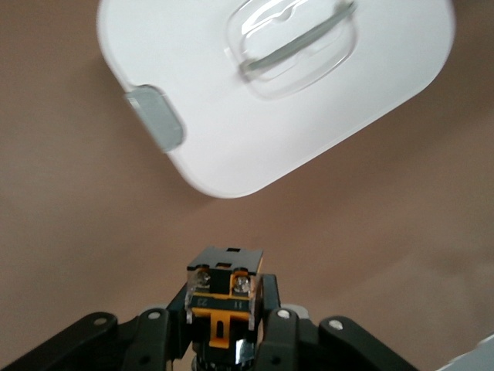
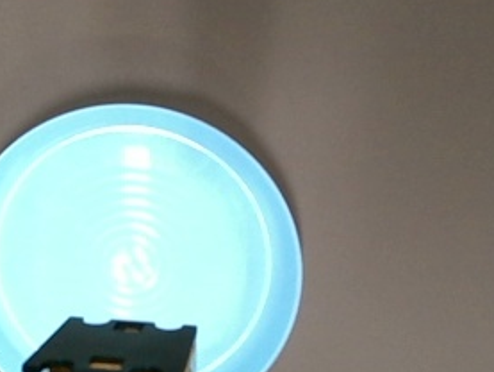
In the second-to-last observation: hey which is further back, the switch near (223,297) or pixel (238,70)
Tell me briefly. pixel (238,70)
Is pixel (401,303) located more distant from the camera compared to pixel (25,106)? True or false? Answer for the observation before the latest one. true
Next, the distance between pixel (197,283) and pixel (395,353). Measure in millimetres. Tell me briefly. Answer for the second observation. Best guess: 120 mm.
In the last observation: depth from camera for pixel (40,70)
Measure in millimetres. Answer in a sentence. The depth is 356 mm.
